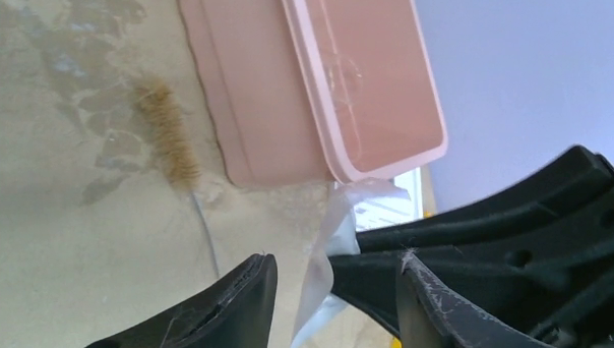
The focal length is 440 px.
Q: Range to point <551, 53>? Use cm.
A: ~63.8 cm
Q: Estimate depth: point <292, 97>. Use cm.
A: ~32.2 cm
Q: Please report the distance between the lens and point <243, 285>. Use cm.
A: ~11.1 cm
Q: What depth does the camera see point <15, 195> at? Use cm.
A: ~28.7 cm
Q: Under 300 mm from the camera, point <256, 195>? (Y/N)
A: N
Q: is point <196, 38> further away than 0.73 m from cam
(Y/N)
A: N
